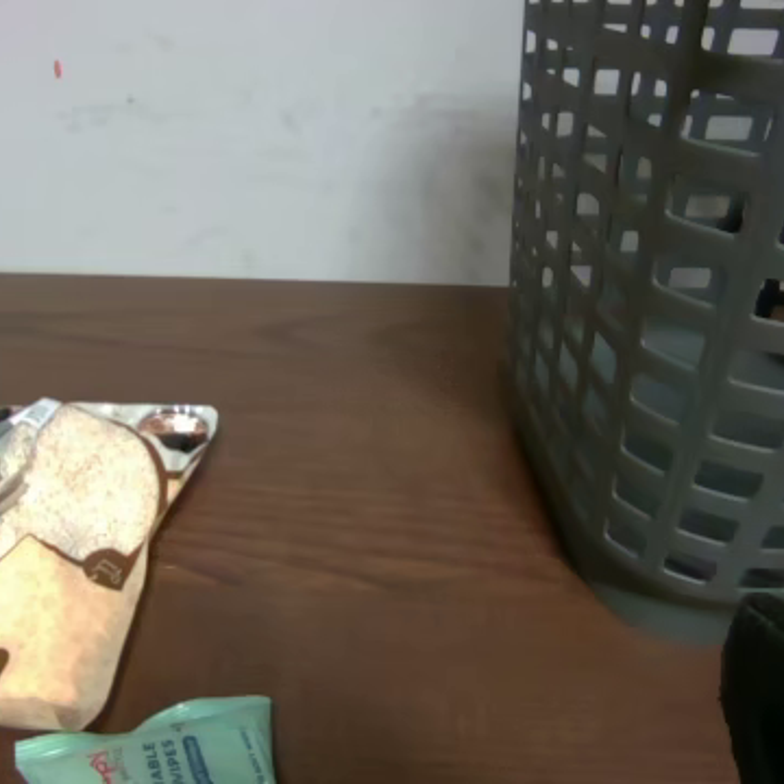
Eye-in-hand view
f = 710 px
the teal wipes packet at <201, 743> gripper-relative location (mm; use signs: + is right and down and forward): [-38, 128, 83]
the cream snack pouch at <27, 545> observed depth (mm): 310
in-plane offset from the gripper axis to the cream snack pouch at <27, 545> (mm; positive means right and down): [-129, 124]
